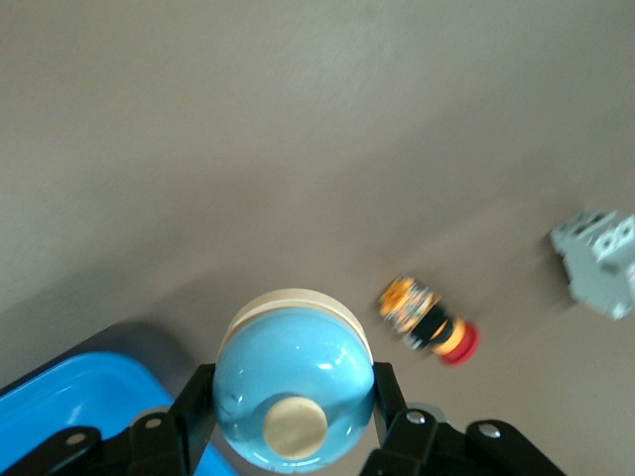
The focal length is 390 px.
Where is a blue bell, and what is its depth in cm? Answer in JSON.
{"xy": [292, 396], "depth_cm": 11.7}
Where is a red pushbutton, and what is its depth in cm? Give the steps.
Pixel: (429, 320)
Endpoints: (384, 289), (468, 357)
Size in pixels = √((468 − 384)² + (357 − 289)²) = 108 px
Physical size ≈ 8.1 cm
Depth = focal length × physical size ÷ size in pixels = 390 × 8.1 ÷ 108 = 29.2 cm
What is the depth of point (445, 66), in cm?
26.8
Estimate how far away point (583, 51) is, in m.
0.28
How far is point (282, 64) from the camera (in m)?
0.25
